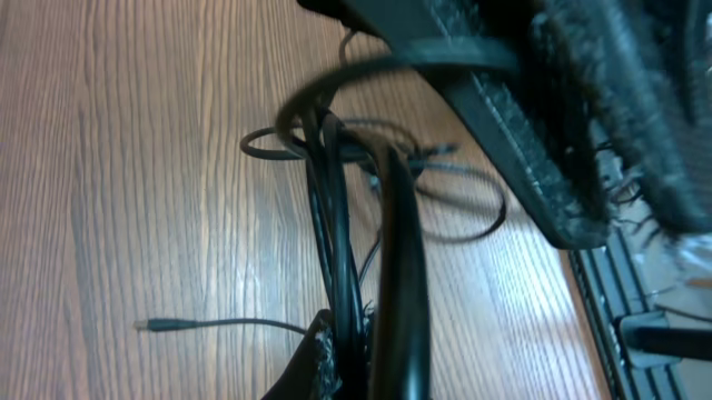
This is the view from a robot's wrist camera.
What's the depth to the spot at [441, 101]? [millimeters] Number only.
420
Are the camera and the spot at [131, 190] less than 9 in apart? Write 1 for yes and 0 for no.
0
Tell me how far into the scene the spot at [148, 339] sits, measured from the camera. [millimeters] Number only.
316
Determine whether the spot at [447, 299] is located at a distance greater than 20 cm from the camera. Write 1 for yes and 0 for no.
1
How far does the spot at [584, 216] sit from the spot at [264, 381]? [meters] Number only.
0.323
